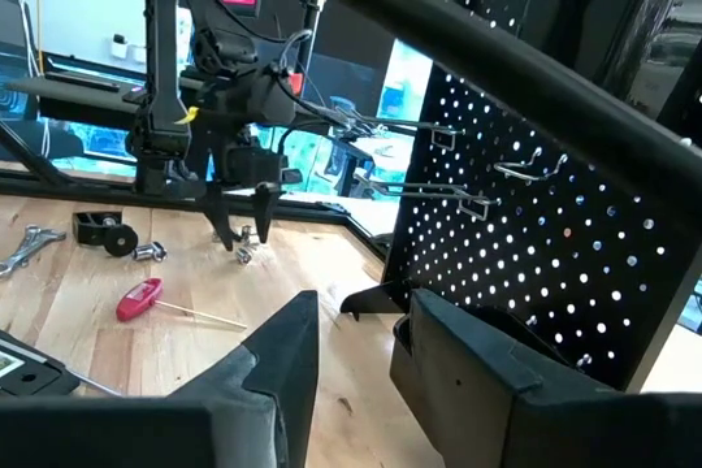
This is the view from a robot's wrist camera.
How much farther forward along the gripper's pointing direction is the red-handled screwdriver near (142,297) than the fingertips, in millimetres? 279 mm
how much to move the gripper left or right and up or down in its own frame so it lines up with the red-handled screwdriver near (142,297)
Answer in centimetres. 19.9 cm left and 15.1 cm down
